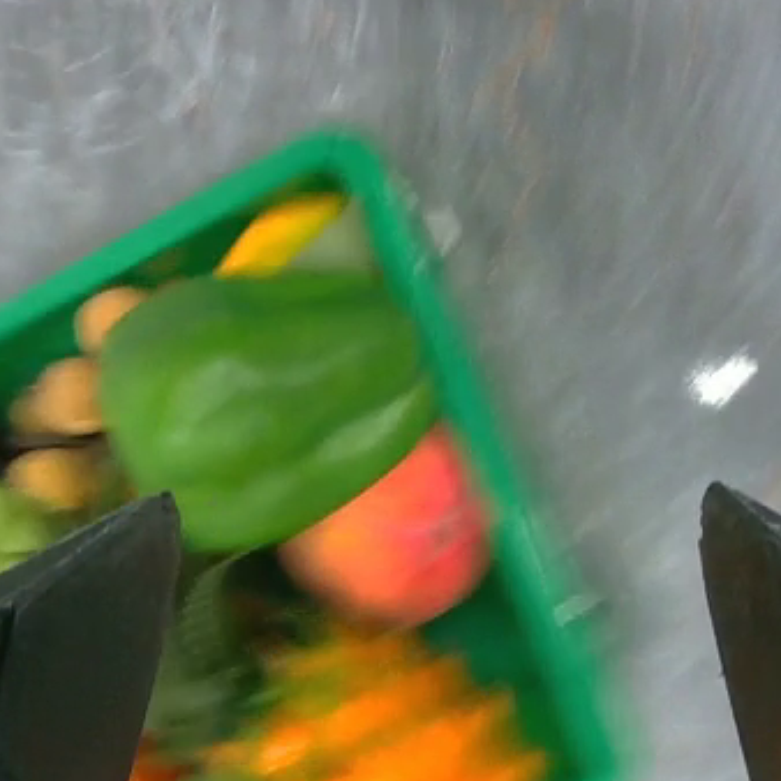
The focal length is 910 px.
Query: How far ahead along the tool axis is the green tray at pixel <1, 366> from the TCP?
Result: ~17.2 centimeters
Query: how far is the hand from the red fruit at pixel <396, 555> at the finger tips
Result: ~15.0 centimeters
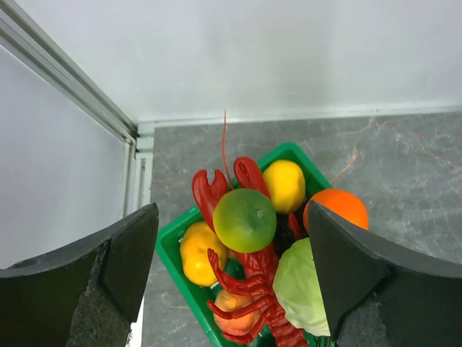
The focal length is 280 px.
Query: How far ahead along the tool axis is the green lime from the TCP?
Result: ~8.2 centimeters
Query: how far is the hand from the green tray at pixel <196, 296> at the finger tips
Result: ~26.6 centimeters
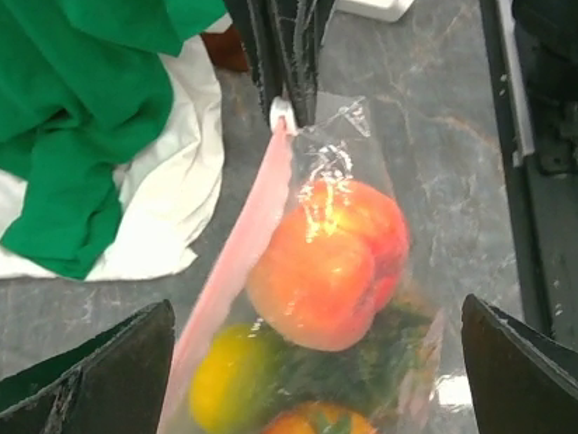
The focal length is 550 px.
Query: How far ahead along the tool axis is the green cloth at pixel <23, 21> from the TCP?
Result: ~29.3 centimeters
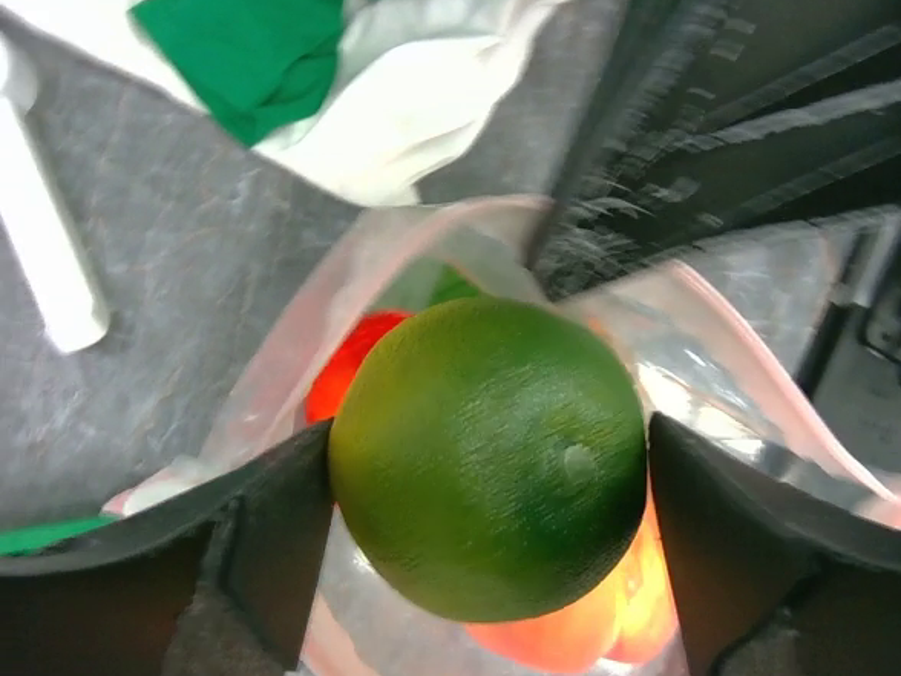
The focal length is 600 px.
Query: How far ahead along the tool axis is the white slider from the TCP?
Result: ~21.6 centimeters
